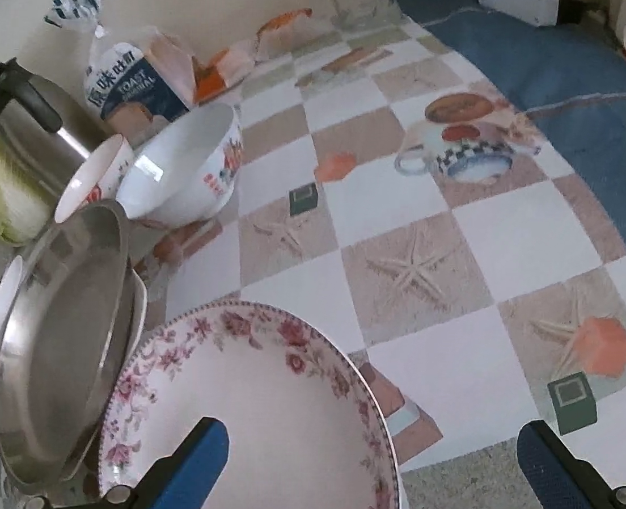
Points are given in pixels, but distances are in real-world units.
point-to-point distance point (210, 228)–point (530, 188): 22 centimetres
closer one (point (530, 188), point (415, 61)): point (530, 188)
range point (404, 255) to point (385, 72): 21 centimetres
